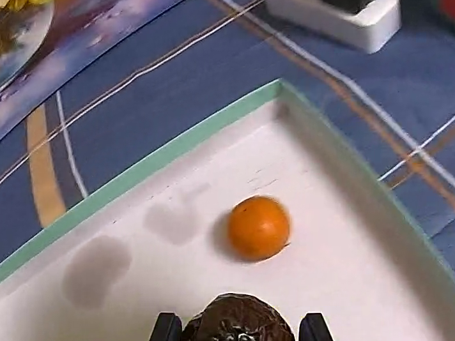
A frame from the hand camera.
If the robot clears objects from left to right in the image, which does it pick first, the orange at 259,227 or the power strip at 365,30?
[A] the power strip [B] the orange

[B] the orange

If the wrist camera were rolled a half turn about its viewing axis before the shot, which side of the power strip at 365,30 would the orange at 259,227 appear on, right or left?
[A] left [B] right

[B] right

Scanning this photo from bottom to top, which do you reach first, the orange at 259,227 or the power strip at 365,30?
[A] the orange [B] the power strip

[A] the orange

